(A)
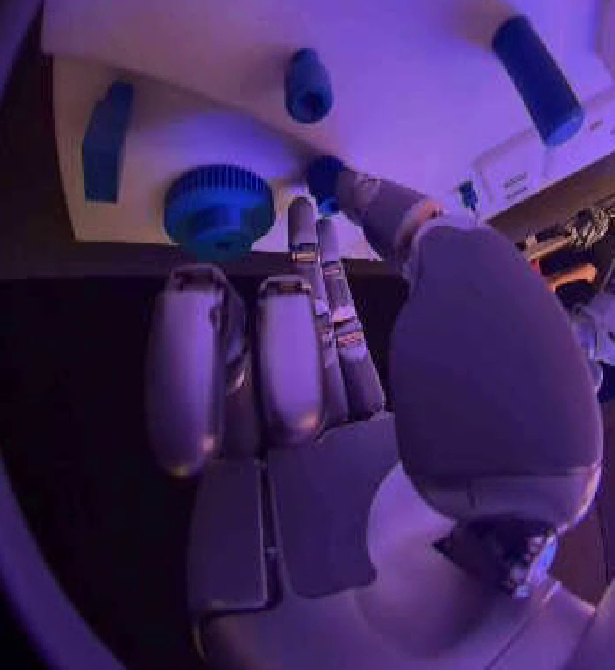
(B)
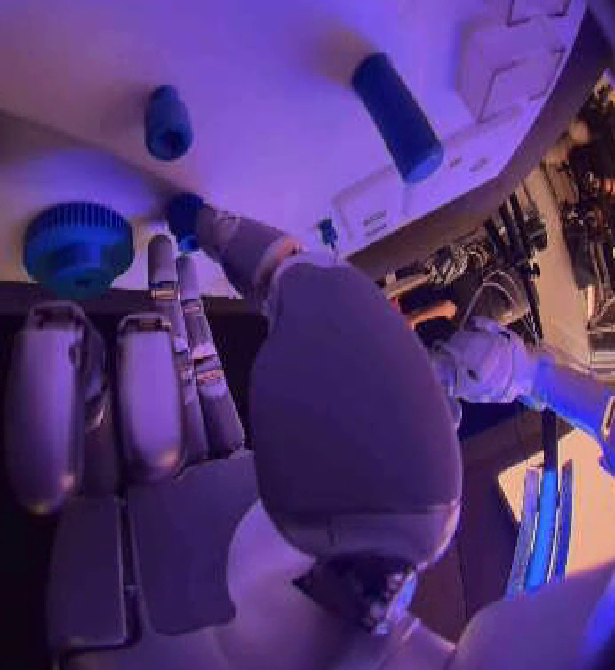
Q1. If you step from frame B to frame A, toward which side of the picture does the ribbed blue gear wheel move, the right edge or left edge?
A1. Right edge

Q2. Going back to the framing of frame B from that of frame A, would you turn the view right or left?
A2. Right

